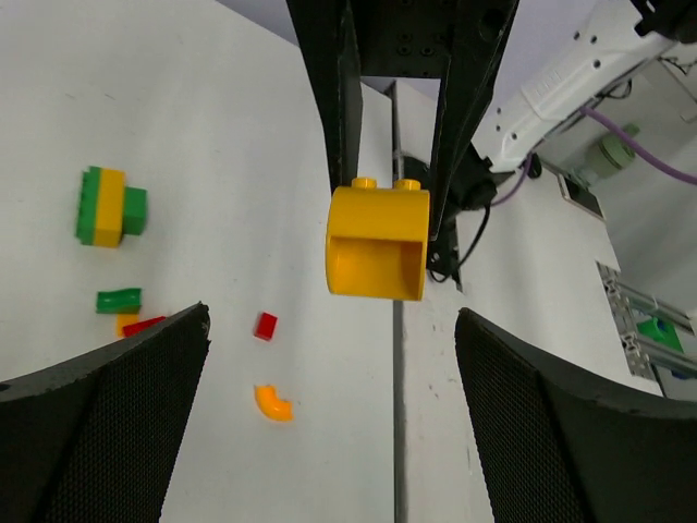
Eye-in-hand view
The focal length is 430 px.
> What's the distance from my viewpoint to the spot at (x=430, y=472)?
44.1 cm.
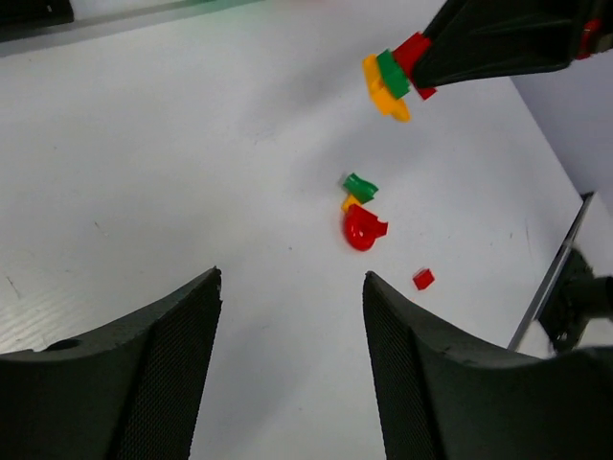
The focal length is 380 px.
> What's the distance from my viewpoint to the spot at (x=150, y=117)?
32.1 cm.
